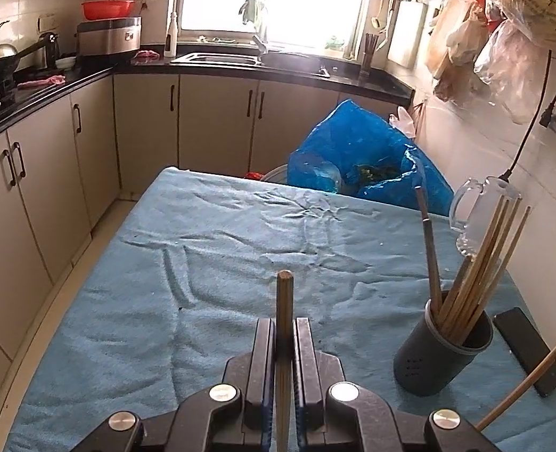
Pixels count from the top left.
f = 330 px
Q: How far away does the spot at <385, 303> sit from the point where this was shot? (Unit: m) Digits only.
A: 0.427
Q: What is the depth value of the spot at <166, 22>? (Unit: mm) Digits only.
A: 1638
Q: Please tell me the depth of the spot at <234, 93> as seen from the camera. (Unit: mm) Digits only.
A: 1412
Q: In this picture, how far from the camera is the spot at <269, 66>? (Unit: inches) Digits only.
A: 56.9
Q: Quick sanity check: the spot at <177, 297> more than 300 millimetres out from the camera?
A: Yes.
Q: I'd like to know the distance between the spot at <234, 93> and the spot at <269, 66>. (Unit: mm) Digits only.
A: 226
